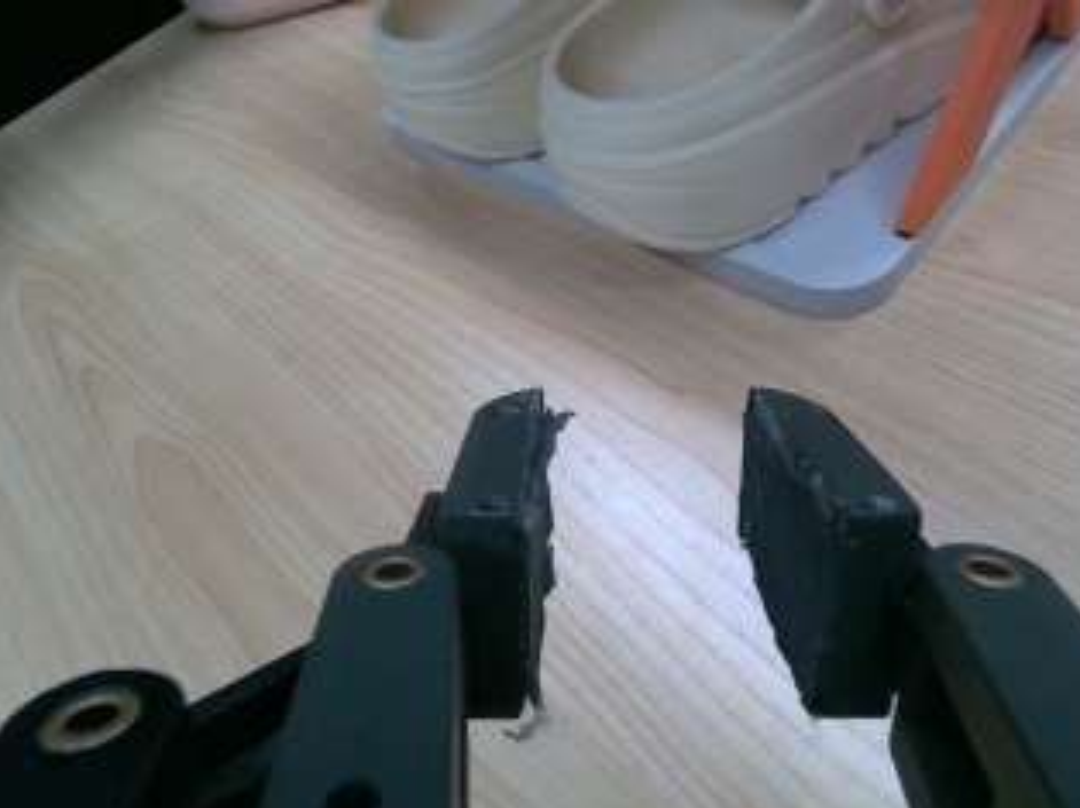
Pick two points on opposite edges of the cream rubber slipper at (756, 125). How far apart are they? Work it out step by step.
Actual size ≈ 11.1 cm
Edge pixels: (545, 125), (892, 125)
Size in the image = 892 - 545 = 347 px
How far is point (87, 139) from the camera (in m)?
0.416
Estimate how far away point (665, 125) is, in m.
0.203
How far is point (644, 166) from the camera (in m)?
0.211
